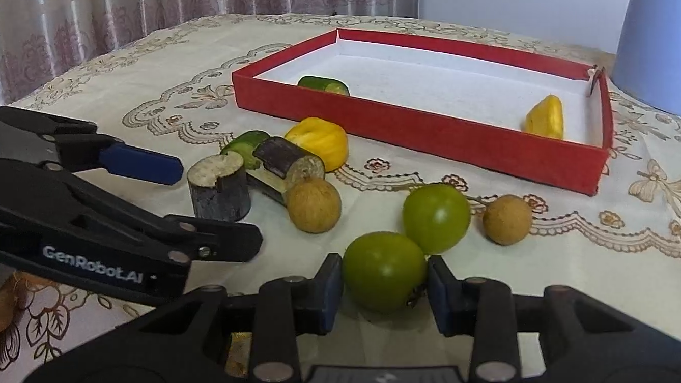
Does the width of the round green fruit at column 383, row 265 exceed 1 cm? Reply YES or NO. YES
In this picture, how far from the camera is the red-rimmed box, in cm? 41.8
